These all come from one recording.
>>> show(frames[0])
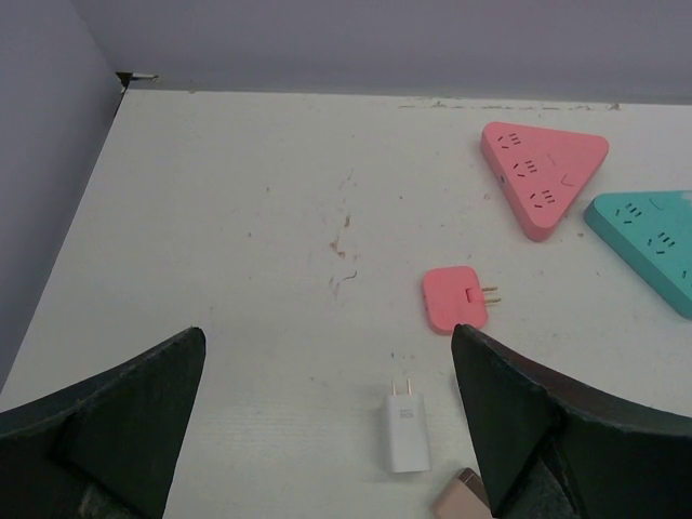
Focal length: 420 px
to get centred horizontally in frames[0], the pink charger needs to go left.
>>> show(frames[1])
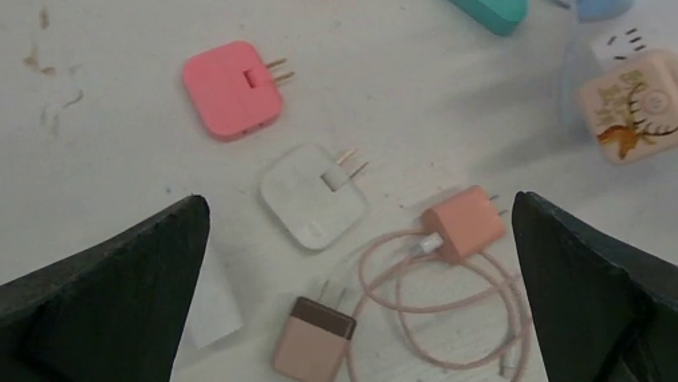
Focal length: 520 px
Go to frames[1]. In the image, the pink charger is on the left.
